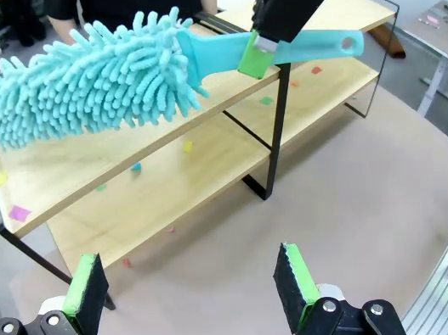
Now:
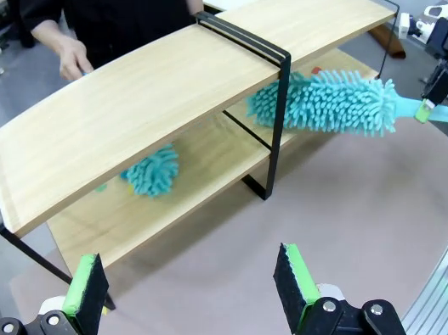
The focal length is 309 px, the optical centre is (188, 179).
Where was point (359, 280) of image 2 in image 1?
[359, 280]
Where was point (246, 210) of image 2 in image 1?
[247, 210]
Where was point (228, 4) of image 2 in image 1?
[228, 4]
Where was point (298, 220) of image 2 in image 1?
[299, 220]
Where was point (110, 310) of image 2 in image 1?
[111, 310]
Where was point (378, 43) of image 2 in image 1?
[378, 43]
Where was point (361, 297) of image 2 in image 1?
[361, 297]
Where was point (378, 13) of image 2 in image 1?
[379, 13]
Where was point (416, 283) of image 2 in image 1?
[416, 283]
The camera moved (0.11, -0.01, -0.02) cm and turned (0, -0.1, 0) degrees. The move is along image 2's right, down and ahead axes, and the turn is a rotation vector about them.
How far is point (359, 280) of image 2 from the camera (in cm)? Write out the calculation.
Match in image 1: (359, 280)
Lens distortion: too large to triangulate
Depth ≈ 53.2 cm
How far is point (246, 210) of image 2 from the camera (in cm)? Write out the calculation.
Match in image 1: (247, 210)
Lens distortion: small
With the camera's turn undone = (247, 210) rotated by (0, 0.1, 0) degrees = (248, 210)
Shift in x = 248 - 246 = 2 px, too small to triangulate
Depth ≈ 65.6 cm
